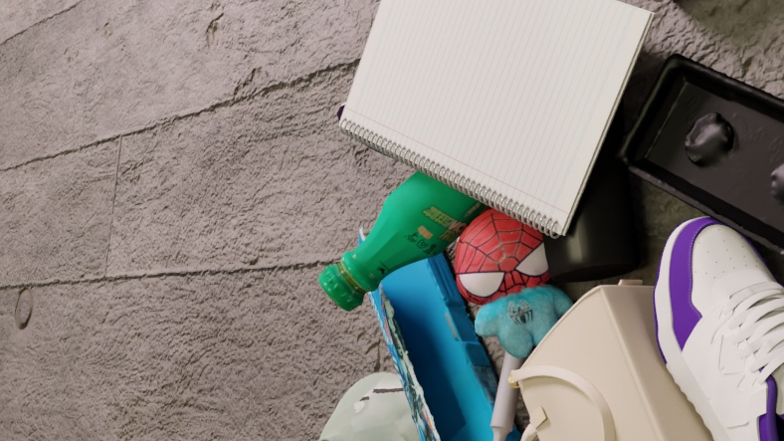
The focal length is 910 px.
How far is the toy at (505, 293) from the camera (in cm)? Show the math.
Opposite edges: (478, 215), (537, 345)
Actual span ≈ 12.0 cm
Span in the image = √((537 - 478)² + (345 - 215)²) = 143 px
Distance from the camera = focal length · actual span / span in the image = 910 · 12.0 / 143 = 76.4 cm
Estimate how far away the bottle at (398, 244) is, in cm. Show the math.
Opposite edges: (335, 303), (452, 187)
Actual span ≈ 14.4 cm
Span in the image = √((452 - 335)² + (303 - 187)²) = 165 px
Distance from the camera = focal length · actual span / span in the image = 910 · 14.4 / 165 = 79.4 cm
